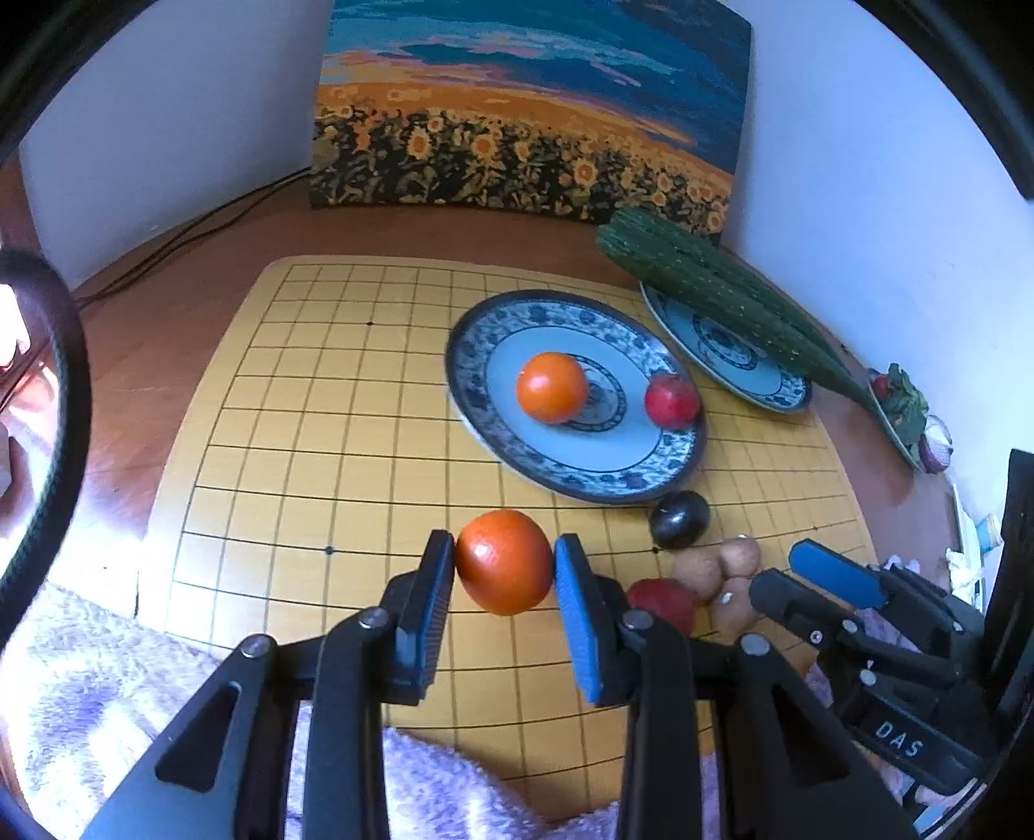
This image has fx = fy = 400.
If one person said the red fruit at pixel (673, 400) is left of the orange fruit at pixel (504, 555) and another said the orange fruit at pixel (504, 555) is left of the red fruit at pixel (673, 400), which claim would be right, the second claim or the first claim?
Answer:
The second claim
Compared with the spot now at the image centre, does the red fruit at pixel (673, 400) slip out of the picture later or earlier when the camera turns left?
Answer:
Earlier
Suppose I mirror this picture across its vertical axis. Would the yellow grid board at pixel (321, 450) then appear on the right or left?
Answer:
Right
Considering only the red fruit at pixel (673, 400) and the orange fruit at pixel (504, 555), is the red fruit at pixel (673, 400) in the foreground or the background?
Answer:
The background
